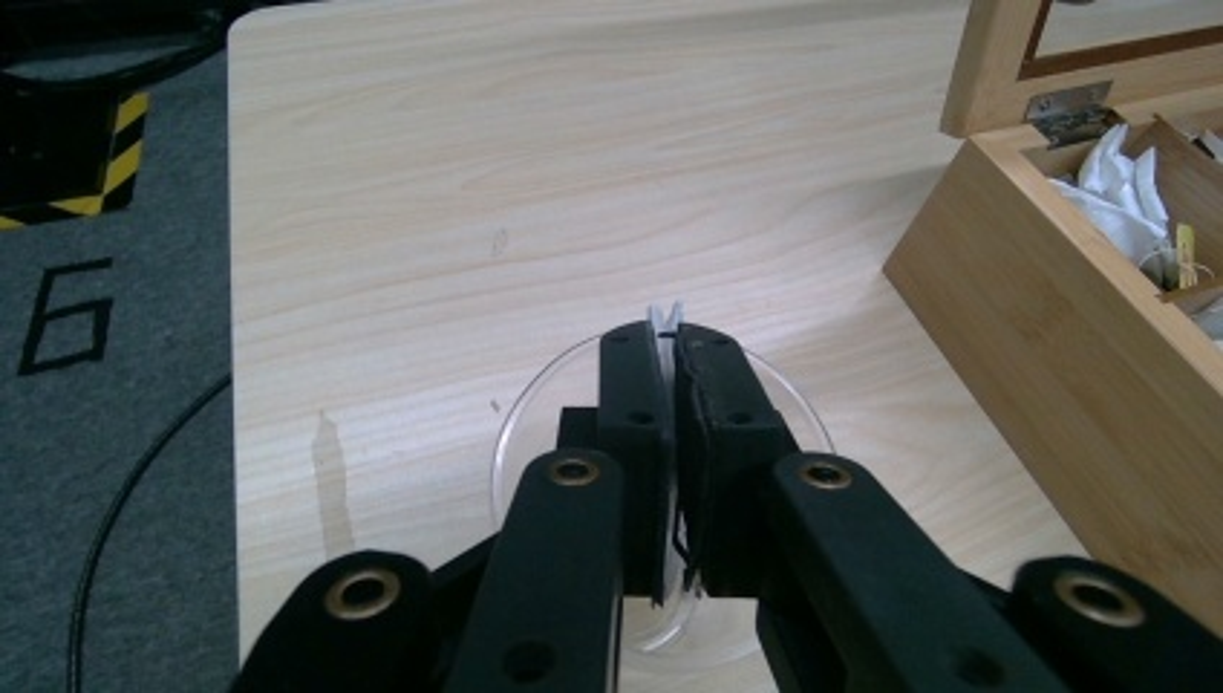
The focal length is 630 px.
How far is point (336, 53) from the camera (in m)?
0.353
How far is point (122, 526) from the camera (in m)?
0.823
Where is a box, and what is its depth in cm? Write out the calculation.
Pixel: (1088, 368)
Edges: (918, 316), (1184, 316)
Size in the image = 1184 - 918 = 266 px
Actual size ≈ 9.1 cm
Depth = focal length × actual size / size in the image = 630 × 9.1 / 266 = 21.6 cm
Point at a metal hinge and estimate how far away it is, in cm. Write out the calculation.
Pixel: (1071, 116)
Edges: (1064, 91), (1076, 139)
Size in the image = √((1076 - 1064)² + (139 - 91)²) = 49 px
Actual size ≈ 1.8 cm
Depth = focal length × actual size / size in the image = 630 × 1.8 / 49 = 23.1 cm
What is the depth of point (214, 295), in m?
1.028
